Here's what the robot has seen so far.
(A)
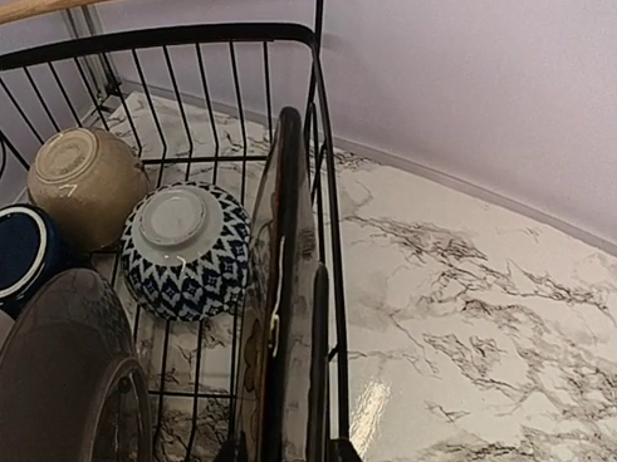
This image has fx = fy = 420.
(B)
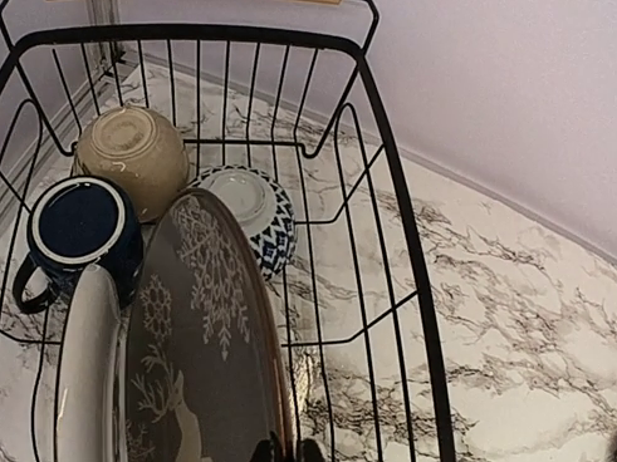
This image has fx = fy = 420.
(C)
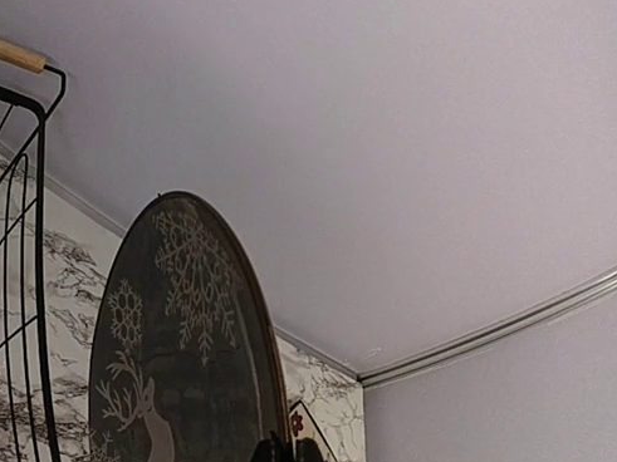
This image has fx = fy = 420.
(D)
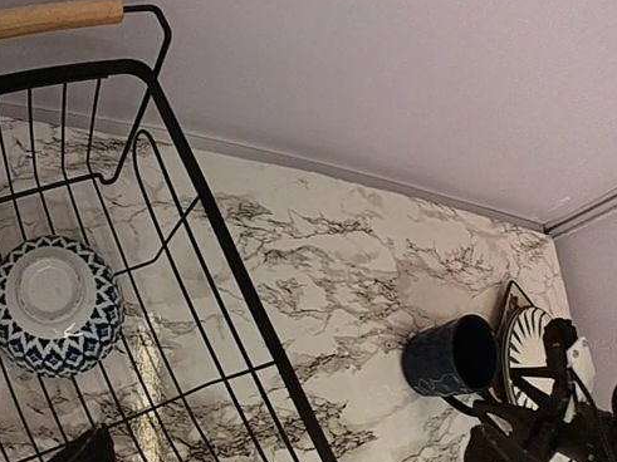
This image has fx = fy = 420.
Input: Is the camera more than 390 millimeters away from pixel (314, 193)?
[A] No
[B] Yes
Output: B
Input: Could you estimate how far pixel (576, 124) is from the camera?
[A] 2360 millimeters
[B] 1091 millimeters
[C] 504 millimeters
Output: C
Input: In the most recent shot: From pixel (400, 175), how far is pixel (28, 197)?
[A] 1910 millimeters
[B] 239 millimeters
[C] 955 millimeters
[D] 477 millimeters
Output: D
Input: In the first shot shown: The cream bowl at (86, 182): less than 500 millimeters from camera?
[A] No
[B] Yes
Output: B
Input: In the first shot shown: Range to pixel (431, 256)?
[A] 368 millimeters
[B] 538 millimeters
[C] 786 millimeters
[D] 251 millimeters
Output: A
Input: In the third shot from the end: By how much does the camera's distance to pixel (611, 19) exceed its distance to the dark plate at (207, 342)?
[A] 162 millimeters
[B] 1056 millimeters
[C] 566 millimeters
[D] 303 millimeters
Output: A
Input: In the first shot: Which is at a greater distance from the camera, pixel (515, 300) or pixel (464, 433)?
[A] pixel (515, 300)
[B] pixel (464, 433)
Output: A
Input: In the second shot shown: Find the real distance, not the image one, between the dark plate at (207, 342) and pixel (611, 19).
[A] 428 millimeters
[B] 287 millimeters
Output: A
